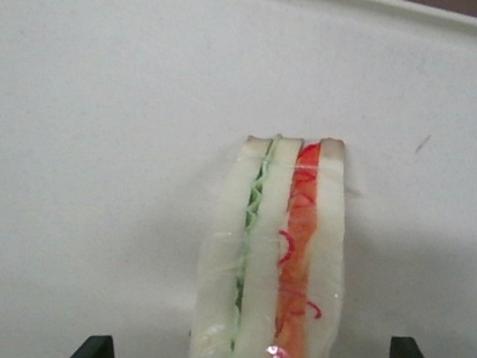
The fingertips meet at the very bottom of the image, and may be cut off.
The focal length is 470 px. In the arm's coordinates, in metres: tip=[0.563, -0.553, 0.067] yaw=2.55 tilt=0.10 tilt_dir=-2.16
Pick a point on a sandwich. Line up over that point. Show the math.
Sandwich: at (270, 310)
Going straight down, the gripper lands at: (256, 343)
Offset right in the picture ≈ 0.006 m
Offset up in the picture ≈ 0.018 m
Picture right, in the arm's axes = (cos(yaw), sin(yaw)) = (cos(2.55), sin(2.55)) = (-0.830, 0.558)
Picture up, in the arm's axes = (-sin(yaw), cos(yaw)) = (-0.558, -0.830)
Move = offset right · picture right + offset up · picture up = 0.006 · (-0.830, 0.558) + 0.018 · (-0.558, -0.830) = (-0.015, -0.012) m
Goal = tip + move = (0.563, -0.553) + (-0.015, -0.012) = (0.548, -0.565) m
Length of the move = √((-0.015)² + (-0.012)²) = 0.019 m
Lined up before moving (within 0.02 m)? 0.019 < 0.02, so yes
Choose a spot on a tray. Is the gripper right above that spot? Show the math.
Tray: at (83, 138)
Going straight down, the gripper lands at: (256, 343)
Offset right in the picture ≈ -0.085 m
Offset up in the picture ≈ 0.076 m
Picture right, in the arm's axes = (cos(yaw), sin(yaw)) = (cos(2.55), sin(2.55)) = (-0.830, 0.558)
Picture up, in the arm's axes = (-sin(yaw), cos(yaw)) = (-0.558, -0.830)
Move = offset right · picture right + offset up · picture up = -0.085 · (-0.830, 0.558) + 0.076 · (-0.558, -0.830) = (0.028, -0.111) m
Goal = tip + move = (0.563, -0.553) + (0.028, -0.111) = (0.591, -0.664) m
Length of the move = √(0.028² + (-0.111)²) = 0.114 m
Lined up (within 0.02 m)? 0.114 ≥ 0.02, so no
